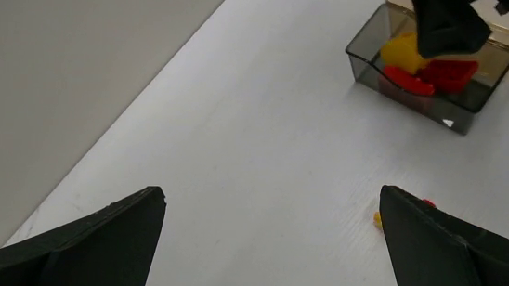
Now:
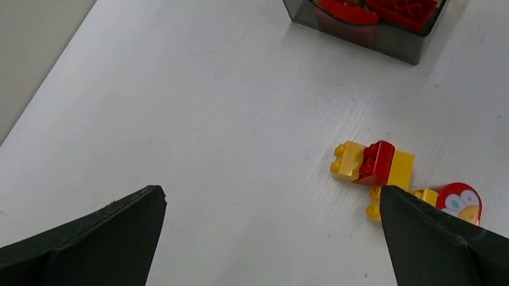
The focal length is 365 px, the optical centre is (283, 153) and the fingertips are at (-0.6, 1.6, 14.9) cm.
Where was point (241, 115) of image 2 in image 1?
[297, 157]
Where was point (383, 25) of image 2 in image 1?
[438, 98]
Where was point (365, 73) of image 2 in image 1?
[416, 136]
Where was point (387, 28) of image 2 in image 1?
[442, 101]
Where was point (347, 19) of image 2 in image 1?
[405, 86]
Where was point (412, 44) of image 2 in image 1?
[463, 117]
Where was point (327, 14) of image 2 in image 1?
[387, 79]
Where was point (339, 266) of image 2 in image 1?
out of view
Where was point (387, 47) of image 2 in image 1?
[440, 117]
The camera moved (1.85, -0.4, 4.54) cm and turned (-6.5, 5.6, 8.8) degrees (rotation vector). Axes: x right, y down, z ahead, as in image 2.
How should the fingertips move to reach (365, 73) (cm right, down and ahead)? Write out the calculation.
In image 1: (416, 136)
Lens distortion: small
With the camera's turn undone = (416, 136) rotated by (6.5, -5.6, -8.8) degrees = (371, 78)
Parallax in x = 371 - 365 = 6 px, too small to triangulate
Depth: about 37.9 cm
Right of the camera = (x - centre x) * depth / focal length = (365 - 283) * 37.9 / 365 = 8.5 cm
Down from the camera = (y - centre y) * depth / focal length = (73 - 153) * 37.9 / 365 = -8.3 cm
Offset = (right, down, depth) - fingertips = (8.5, -8.3, 37.9) - (-0.6, 1.6, 14.9) = (9.1, -9.9, 23.0) cm
If I closed now, would that point be between the fingertips? no
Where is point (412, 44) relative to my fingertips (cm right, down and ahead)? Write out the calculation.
In image 1: (463, 117)
Lens distortion: small
With the camera's turn undone = (463, 117) rotated by (6.5, -5.6, -8.8) degrees = (413, 53)
Parallax in y = 53 - 44 = 9 px, too small to triangulate
Depth: about 33.4 cm
Right of the camera: about 12.0 cm
Down from the camera: about -10.1 cm
Offset = (right, down, depth) - fingertips = (12.0, -10.1, 33.4) - (-0.6, 1.6, 14.9) = (12.6, -11.7, 18.5) cm
If I closed now, would that point be between the fingertips? no
